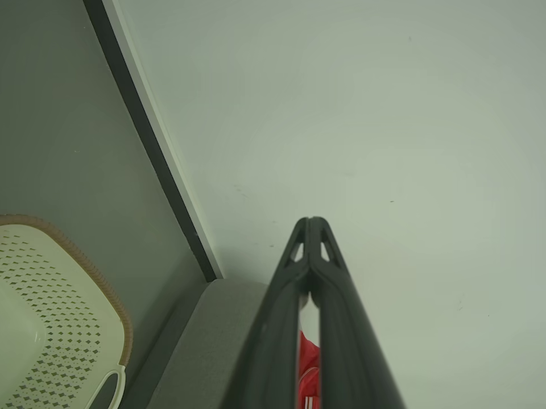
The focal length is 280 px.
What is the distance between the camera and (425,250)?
65.8cm

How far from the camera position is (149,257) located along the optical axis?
2.419 ft

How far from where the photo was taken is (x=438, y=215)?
1.992 feet

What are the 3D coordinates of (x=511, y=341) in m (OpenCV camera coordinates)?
(0.725, 0.420, 0.721)

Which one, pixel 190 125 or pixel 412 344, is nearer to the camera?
pixel 190 125

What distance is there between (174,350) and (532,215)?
86.1 cm

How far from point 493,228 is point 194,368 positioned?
744 millimetres

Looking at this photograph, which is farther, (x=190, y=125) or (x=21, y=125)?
(x=190, y=125)

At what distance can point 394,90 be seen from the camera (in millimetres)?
534

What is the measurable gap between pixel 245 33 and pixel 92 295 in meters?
0.51

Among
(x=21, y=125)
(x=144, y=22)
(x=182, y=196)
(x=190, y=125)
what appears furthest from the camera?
(x=182, y=196)

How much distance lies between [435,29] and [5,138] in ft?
2.38

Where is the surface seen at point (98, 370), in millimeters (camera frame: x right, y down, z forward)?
(-269, 256, 436)

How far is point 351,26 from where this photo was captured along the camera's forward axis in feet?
1.63

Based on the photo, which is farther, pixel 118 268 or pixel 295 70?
pixel 118 268

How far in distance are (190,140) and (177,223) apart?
0.28m

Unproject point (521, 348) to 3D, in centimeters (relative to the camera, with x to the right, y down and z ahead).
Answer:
(77.4, 45.2, 73.0)

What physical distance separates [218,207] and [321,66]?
0.42m

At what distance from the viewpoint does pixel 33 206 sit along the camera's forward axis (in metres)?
0.48

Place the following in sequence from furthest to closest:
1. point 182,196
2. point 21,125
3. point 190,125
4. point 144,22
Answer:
1. point 182,196
2. point 190,125
3. point 144,22
4. point 21,125

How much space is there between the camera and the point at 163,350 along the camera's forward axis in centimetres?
66.0

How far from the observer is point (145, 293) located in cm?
71.6

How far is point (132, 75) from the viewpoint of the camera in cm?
61.2
